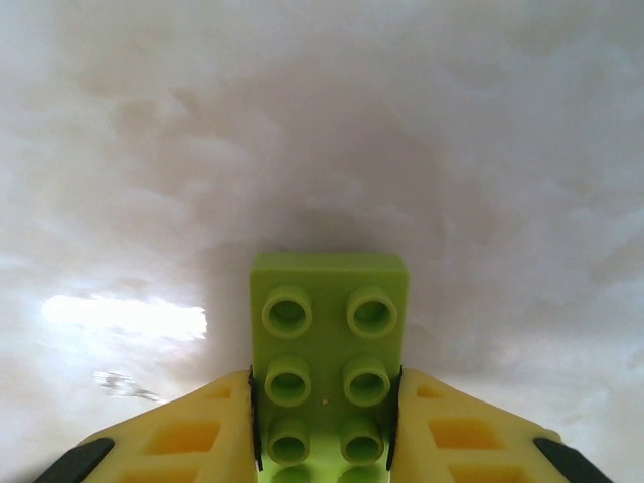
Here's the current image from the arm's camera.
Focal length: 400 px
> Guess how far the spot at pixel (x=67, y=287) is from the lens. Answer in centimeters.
about 9.2 cm
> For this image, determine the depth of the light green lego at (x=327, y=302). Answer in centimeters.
about 7.8 cm
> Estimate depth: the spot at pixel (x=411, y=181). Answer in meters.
about 0.087 m
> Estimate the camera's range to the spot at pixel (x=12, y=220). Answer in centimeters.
about 8.7 cm
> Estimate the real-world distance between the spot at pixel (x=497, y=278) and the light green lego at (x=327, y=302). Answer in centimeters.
about 4.4 cm
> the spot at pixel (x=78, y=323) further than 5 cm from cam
yes
